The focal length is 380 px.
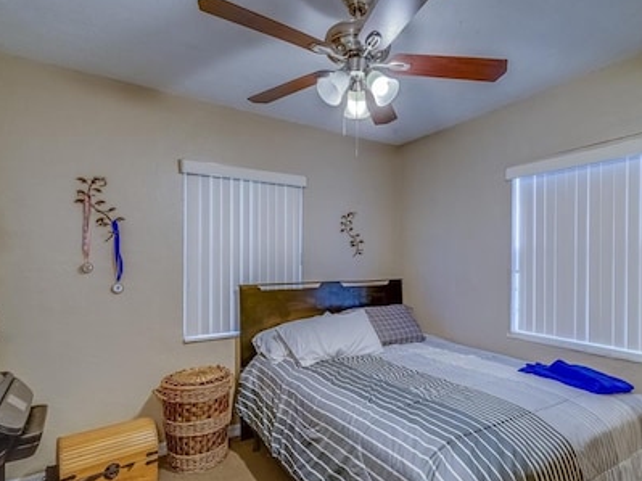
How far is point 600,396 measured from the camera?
165 cm

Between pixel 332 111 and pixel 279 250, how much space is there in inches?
45.1

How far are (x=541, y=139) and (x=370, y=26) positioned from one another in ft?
5.57

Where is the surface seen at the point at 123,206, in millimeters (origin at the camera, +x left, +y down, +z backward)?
(1243, -196, -2574)

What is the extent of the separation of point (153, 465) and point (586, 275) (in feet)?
9.37

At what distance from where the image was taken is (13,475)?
2212 mm

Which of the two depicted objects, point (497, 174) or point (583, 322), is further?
point (497, 174)

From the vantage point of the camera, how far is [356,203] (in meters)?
3.51

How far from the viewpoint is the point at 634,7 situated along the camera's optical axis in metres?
1.69

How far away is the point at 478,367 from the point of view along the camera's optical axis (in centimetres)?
219

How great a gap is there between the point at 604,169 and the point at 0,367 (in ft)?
12.0

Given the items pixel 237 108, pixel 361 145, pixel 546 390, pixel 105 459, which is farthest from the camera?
pixel 361 145

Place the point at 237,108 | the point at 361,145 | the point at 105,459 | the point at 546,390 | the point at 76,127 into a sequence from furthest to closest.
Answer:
the point at 361,145, the point at 237,108, the point at 76,127, the point at 105,459, the point at 546,390

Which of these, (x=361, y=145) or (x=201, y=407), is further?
(x=361, y=145)

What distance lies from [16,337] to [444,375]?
2.43m

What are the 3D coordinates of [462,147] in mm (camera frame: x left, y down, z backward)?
(-1176, -746, -3083)

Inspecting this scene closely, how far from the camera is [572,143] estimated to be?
7.63 feet

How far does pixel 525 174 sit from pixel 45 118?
301cm

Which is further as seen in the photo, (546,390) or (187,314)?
(187,314)

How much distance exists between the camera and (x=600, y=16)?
1.76 metres

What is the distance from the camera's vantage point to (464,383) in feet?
6.24

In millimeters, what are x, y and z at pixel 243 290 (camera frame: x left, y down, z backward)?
(555, 389, -2861)

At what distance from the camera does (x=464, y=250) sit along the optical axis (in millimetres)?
3012
